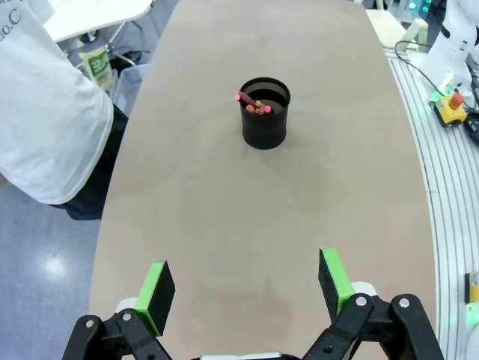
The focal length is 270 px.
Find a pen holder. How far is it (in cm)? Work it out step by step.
Location: (263, 130)
Endpoints: (264, 77), (264, 148)
Size in pixels = 148 − 77 = 71 px
True size ≈ 12.5 cm
Depth = focal length × true size ÷ size in pixels = 270 × 12.5 ÷ 71 = 47.5 cm
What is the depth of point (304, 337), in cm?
35.9
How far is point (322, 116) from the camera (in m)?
0.507
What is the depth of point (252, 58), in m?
0.585
